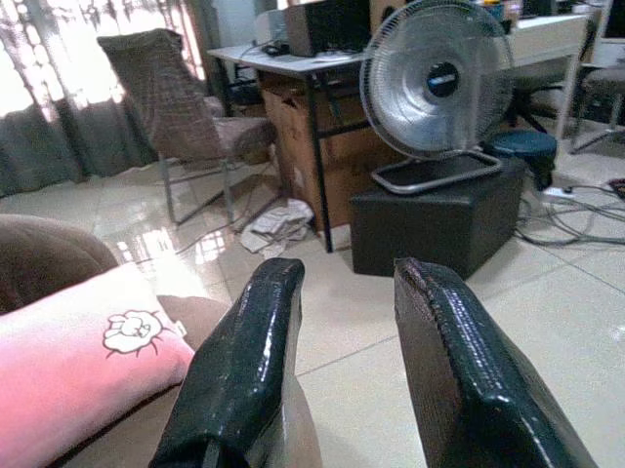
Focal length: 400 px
pink pillow visible = Yes.
